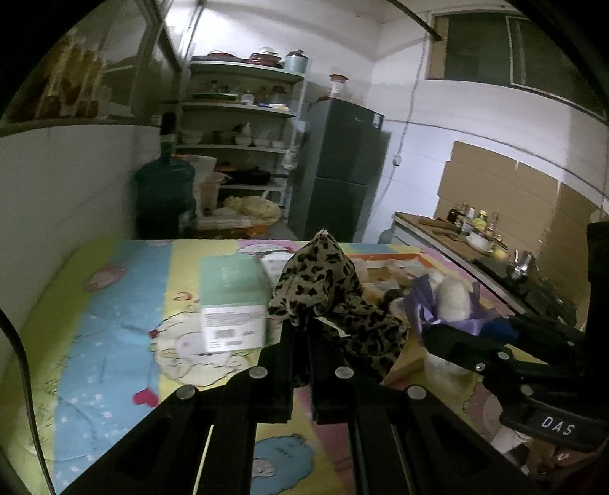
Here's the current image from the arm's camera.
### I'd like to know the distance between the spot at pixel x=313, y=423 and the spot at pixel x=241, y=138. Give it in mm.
1948 millimeters

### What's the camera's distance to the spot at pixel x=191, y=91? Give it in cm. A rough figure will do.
145 centimeters

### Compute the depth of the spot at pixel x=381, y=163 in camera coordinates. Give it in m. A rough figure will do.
2.06 meters

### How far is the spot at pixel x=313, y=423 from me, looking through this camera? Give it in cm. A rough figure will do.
17 centimeters

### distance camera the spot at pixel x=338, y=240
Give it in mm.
2357 millimeters

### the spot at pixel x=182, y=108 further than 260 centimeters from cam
No

